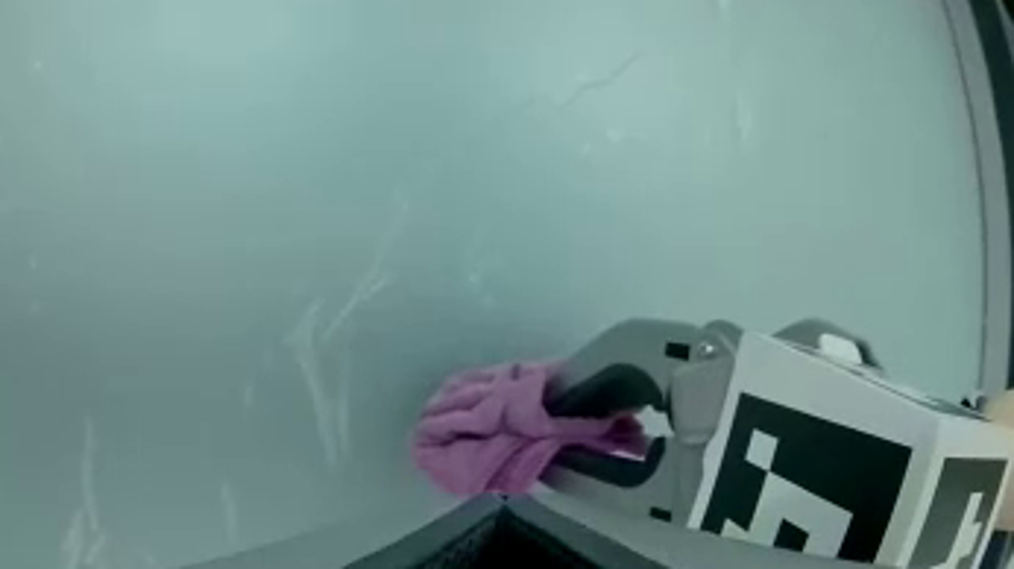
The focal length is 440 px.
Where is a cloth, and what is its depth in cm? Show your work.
Location: (490, 435)
Edges: (509, 364), (538, 478)
Size in pixels = sqrt((538 - 509)^2 + (478 - 364)^2) = 118 px
Real size ≈ 5.8 cm
Depth = focal length * real size / size in pixels = 440 * 5.8 / 118 = 21.6 cm
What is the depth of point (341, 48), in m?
0.230
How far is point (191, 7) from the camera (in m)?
0.202
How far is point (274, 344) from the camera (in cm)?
21.9
